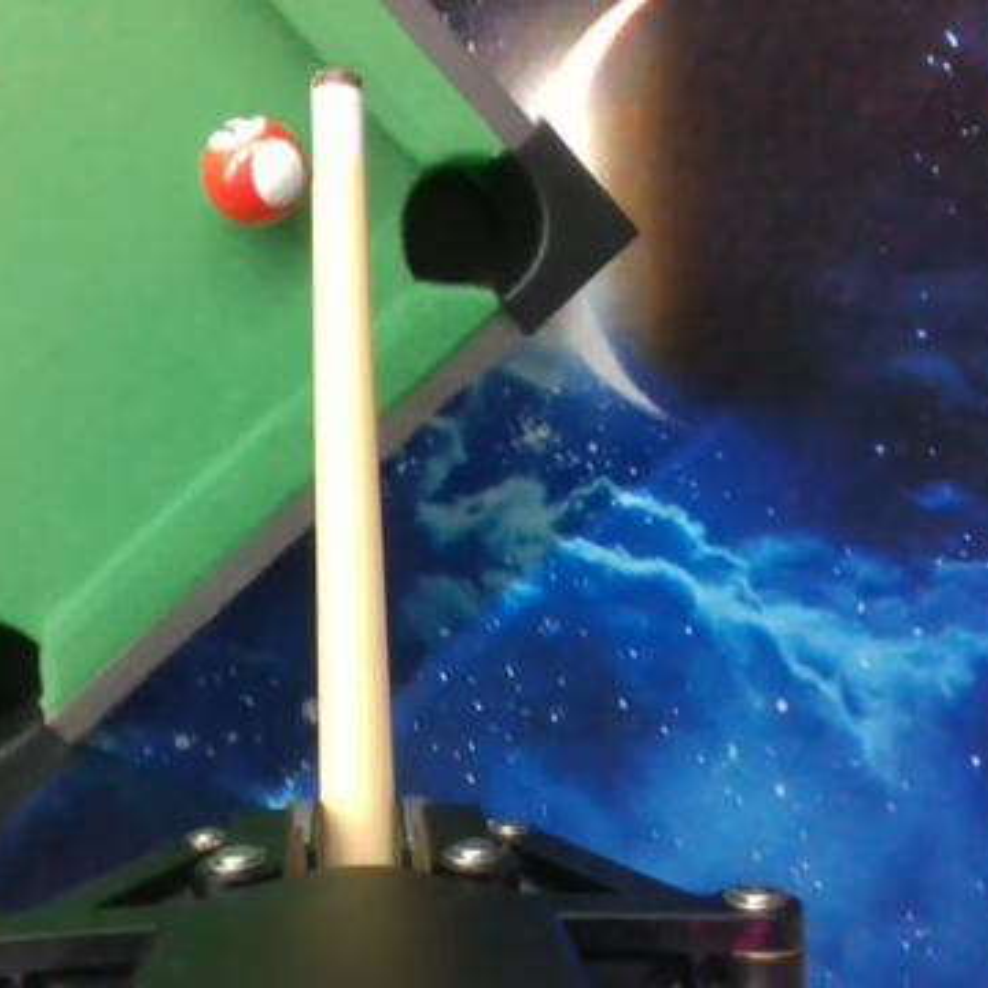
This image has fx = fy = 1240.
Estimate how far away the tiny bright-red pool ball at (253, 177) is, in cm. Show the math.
Real span ≈ 2.5 cm
Edge pixels: (253, 116), (253, 223)
Apparent span = 223 − 116 = 107 px
Depth = focal length × real span ÷ apparent span = 1240 × 2.5 ÷ 107 = 29.0 cm
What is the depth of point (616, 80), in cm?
37.6
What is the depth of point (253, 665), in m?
0.385
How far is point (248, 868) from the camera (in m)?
0.136
